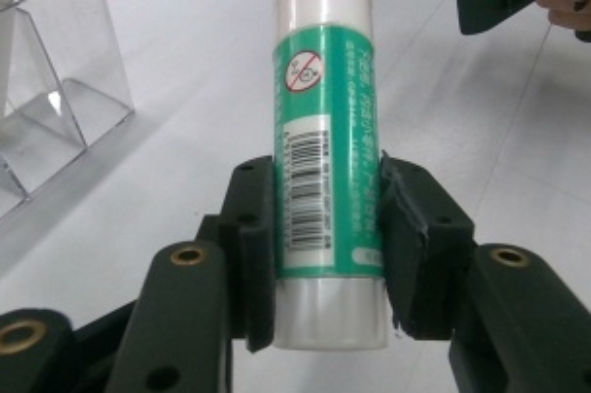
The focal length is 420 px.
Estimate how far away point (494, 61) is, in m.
0.326
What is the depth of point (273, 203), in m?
0.093
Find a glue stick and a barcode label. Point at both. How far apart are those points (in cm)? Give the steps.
Glue stick: at (329, 318), depth ≈ 9.1 cm
Barcode label: at (308, 154), depth ≈ 9.8 cm
Offset across the image ≈ 3.7 cm
Depth offset = 9.8 - 9.1 = 0.7 cm
Distance = sqrt(offset across the image^2 + depth offset^2) = sqrt(3.7^2 + 0.7^2) = 3.8 cm
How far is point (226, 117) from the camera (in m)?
0.261
